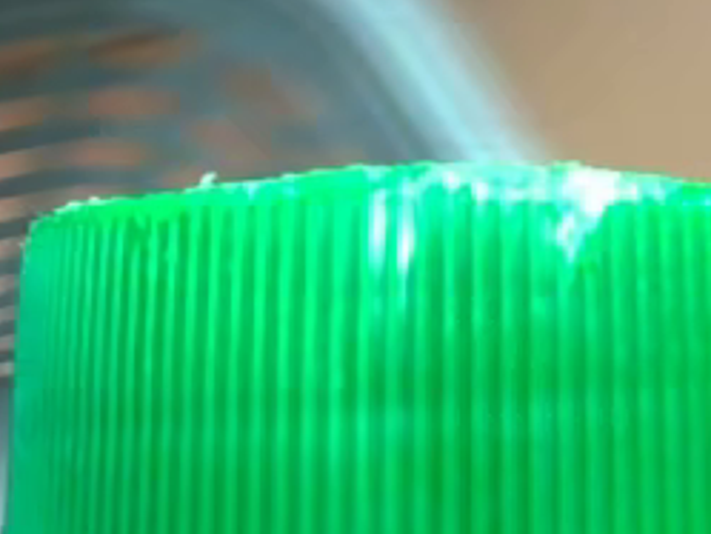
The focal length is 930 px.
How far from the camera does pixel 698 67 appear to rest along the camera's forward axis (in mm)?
510

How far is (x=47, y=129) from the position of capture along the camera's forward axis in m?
0.280

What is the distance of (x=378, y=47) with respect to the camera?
24.9cm

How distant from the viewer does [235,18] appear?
0.848 ft

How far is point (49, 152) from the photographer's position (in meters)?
0.290

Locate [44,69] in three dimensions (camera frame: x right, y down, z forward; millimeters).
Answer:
(-80, -50, 257)

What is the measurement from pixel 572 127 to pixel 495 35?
0.258 feet

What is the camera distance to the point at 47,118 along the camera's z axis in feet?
0.903

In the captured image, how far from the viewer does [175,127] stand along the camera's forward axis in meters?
0.291

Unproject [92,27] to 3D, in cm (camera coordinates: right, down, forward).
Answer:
(-6.6, -6.1, 25.2)

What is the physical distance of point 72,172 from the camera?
304 mm

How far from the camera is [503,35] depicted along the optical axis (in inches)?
23.67

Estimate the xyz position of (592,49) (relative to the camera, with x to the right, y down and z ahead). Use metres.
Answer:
(0.143, -0.129, 0.557)
